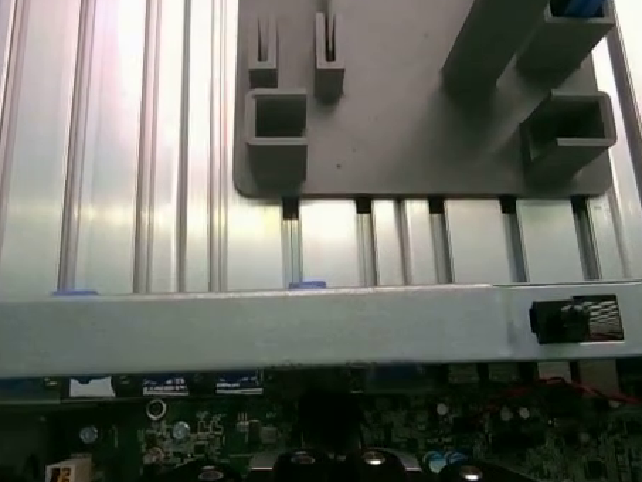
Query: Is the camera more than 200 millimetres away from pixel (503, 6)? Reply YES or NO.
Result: YES
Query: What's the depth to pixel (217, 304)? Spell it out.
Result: One hundred sixteen millimetres
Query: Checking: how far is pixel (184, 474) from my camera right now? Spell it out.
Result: One hundred one millimetres
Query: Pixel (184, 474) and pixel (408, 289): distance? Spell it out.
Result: Fifty-seven millimetres
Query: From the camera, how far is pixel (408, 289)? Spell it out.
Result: One hundred twenty millimetres
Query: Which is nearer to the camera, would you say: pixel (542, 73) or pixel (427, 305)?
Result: Pixel (427, 305)
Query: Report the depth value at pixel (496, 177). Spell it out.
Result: Three hundred seven millimetres
